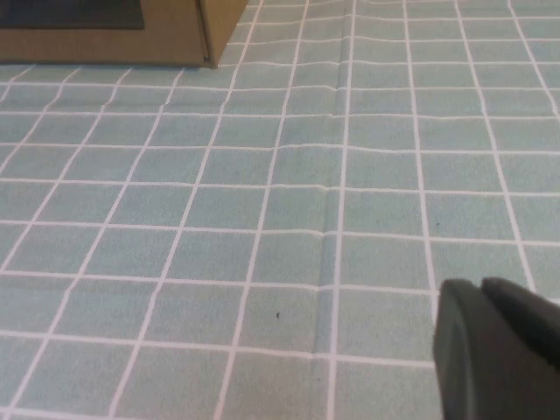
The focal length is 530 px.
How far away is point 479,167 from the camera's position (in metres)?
0.33

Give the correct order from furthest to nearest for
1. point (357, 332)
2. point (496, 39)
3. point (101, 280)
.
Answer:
point (496, 39) → point (101, 280) → point (357, 332)

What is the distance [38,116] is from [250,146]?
17.8 centimetres

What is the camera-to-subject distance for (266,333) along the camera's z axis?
0.843ft

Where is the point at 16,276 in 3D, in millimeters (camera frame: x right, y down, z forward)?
(-143, 34, 298)

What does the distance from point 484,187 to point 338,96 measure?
136 millimetres

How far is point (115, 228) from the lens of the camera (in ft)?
1.05

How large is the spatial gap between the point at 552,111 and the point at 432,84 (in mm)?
85

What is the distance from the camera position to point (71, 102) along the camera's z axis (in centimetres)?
42.8

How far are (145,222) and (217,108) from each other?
12.6cm

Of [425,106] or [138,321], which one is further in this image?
[425,106]

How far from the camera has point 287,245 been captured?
0.976 ft

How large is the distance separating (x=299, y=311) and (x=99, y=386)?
100 millimetres

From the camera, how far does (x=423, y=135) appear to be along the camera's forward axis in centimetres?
36.1

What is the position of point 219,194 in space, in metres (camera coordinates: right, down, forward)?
(-0.034, -0.013, 0.334)

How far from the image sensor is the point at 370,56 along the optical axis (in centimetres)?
44.3

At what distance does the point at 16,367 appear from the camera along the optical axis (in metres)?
0.26

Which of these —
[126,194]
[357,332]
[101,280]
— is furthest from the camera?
[126,194]

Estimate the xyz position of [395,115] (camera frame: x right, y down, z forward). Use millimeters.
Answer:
(87, -72, 379)

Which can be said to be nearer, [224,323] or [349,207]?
[224,323]

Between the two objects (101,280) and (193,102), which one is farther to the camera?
(193,102)

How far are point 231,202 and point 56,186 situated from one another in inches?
4.75

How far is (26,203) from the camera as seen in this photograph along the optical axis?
0.34 metres
